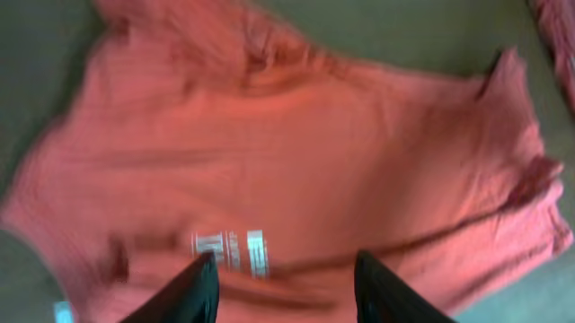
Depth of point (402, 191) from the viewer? 36.3 centimetres
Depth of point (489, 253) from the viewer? 41.0 centimetres
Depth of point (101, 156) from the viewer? 24.2 centimetres
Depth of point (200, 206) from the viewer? 26.7 centimetres
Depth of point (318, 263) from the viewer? 30.4 centimetres
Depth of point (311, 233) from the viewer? 30.6 centimetres
